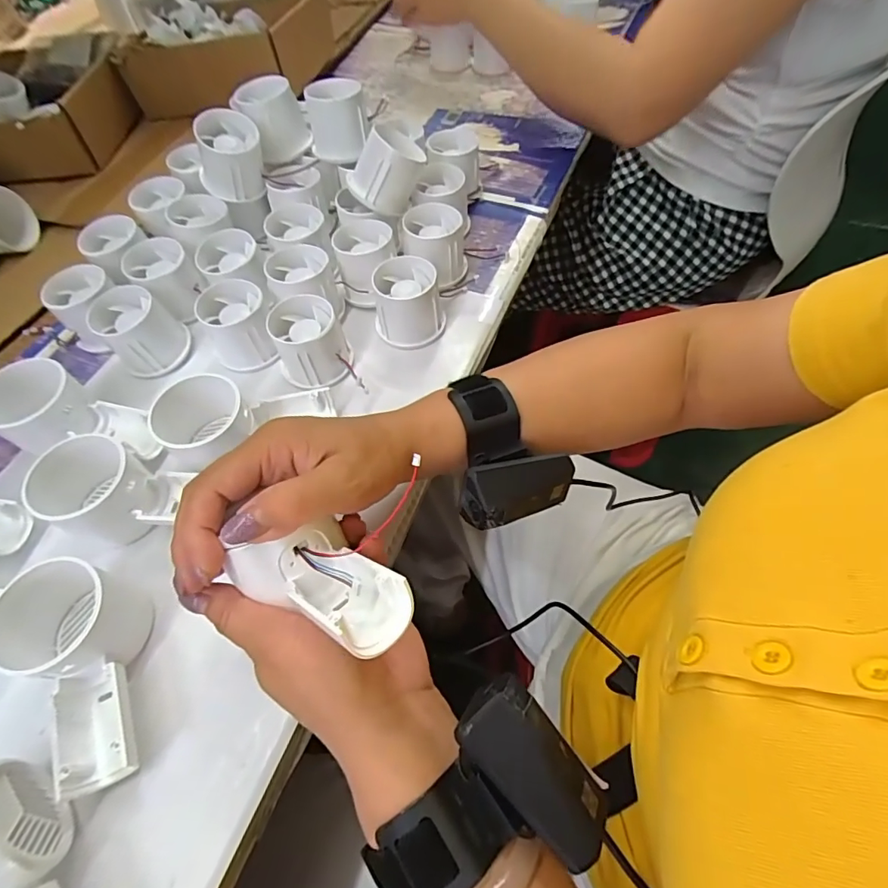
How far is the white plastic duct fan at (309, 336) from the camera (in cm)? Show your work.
Endpoints: (292, 296), (326, 387)
Real span ≈ 7.6 cm
Apparent span = sqrt((326 - 292)^2 + (387 - 296)^2) = 97 px
Focal length ≈ 490 px
Depth = focal length * real span / apparent span = 490 * 7.6 / 97 = 38.4 cm
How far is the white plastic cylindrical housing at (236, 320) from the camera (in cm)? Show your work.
Endpoints: (216, 282), (263, 367)
Real span ≈ 7.9 cm
Apparent span = sqrt((263 - 216)^2 + (367 - 282)^2) = 97 px
Depth = focal length * real span / apparent span = 490 * 7.9 / 97 = 39.9 cm
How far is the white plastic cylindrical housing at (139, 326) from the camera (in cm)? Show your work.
Endpoints: (101, 294), (176, 369)
Real span ≈ 8.6 cm
Apparent span = sqrt((176 - 101)^2 + (369 - 294)^2) = 106 px
Depth = focal length * real span / apparent span = 490 * 8.6 / 106 = 39.8 cm
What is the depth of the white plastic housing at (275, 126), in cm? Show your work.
Endpoints: (250, 80), (296, 158)
Real span ≈ 8.5 cm
Apparent span = sqrt((296 - 250)^2 + (158 - 80)^2) = 91 px
Depth = focal length * real span / apparent span = 490 * 8.5 / 91 = 45.8 cm
